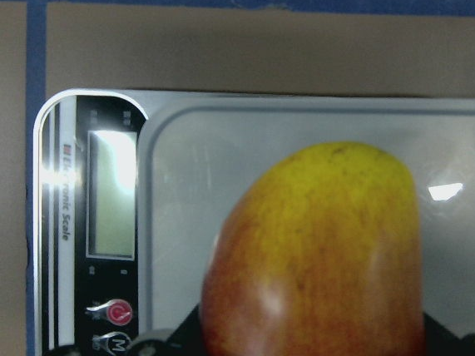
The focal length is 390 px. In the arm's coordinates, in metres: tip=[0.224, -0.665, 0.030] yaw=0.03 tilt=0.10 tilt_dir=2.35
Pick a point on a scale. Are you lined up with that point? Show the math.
Scale: pixel (141, 172)
Going straight down, the gripper lands at: (298, 277)
Error right in the picture ≈ -0.058 m
Error up in the picture ≈ 0.054 m
Picture right, in the arm's axes = (cos(yaw), sin(yaw)) = (cos(0.03), sin(0.03)) = (1.000, 0.030)
Picture up, in the arm's axes = (-sin(yaw), cos(yaw)) = (-0.030, 1.000)
Move = error right × picture right + error up × picture up = -0.058 × (1.000, 0.030) + 0.054 × (-0.030, 1.000) = (-0.060, 0.052) m
Goal = tip + move = (0.224, -0.665) + (-0.060, 0.052) = (0.164, -0.613) m
Length of the move = √((-0.060)² + 0.052²) = 0.079 m
Lined up (within 0.02 m)? 0.079 ≥ 0.02, so no
